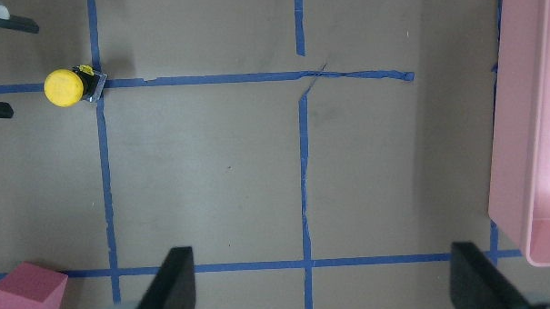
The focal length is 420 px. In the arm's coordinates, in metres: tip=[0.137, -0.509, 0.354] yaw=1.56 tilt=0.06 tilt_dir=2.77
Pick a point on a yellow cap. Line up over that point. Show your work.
Yellow cap: pixel (63, 84)
Where the gripper would land: (294, 136)
Error right in the image ≈ -0.234 m
Error up in the image ≈ 0.069 m
Image right, in the arm's axes = (cos(yaw), sin(yaw)) = (cos(1.56), sin(1.56)) = (0.011, 1.000)
Image up, in the arm's axes = (-sin(yaw), cos(yaw)) = (-1.000, 0.011)
Move = error right × image right + error up × image up = -0.234 × (0.011, 1.000) + 0.069 × (-1.000, 0.011) = (-0.072, -0.233) m
Target = tip + move = (0.137, -0.509) + (-0.072, -0.233) = (0.065, -0.742) m
Distance to move = √((-0.072)² + (-0.233)²) = 0.244 m
Lined up before the move (within 0.02 m)? 0.244 ≥ 0.02, so no
